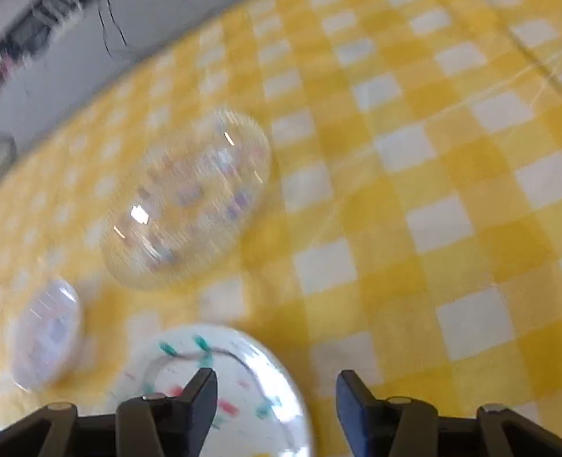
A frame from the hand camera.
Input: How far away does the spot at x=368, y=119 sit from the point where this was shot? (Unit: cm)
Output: Roughly 27 cm from the viewpoint.
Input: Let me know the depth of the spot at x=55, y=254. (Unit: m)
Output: Estimated at 0.37 m.
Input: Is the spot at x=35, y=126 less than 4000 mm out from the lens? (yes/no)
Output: Yes.
